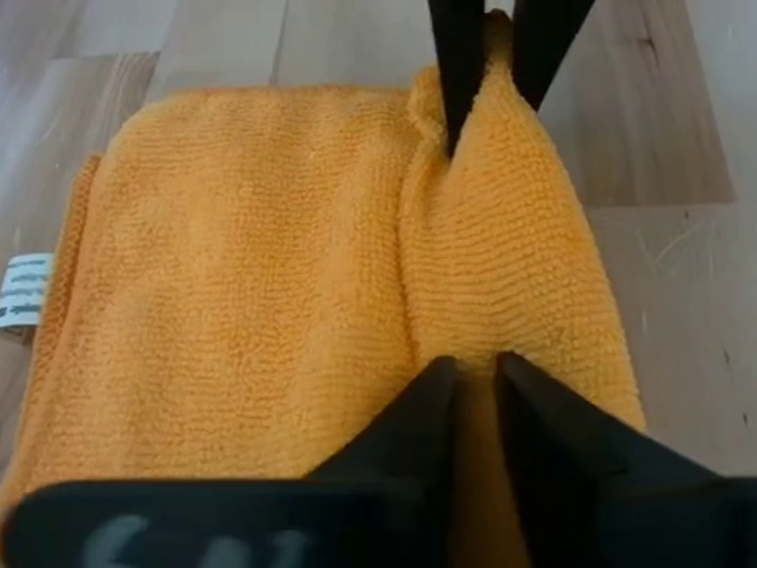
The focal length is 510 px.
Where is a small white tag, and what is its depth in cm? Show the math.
Location: (24, 295)
Edges: (11, 335), (34, 253)
Size in pixels = √((34 - 11)² + (335 - 253)²) = 85 px
Physical size ≈ 2.1 cm
Distance = focal length · physical size / size in pixels = 510 · 2.1 / 85 = 12.6 cm
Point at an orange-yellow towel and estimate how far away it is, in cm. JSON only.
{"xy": [265, 270], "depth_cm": 11.9}
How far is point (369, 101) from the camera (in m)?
0.14
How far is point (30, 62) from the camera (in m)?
0.17
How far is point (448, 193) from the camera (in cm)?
11.5
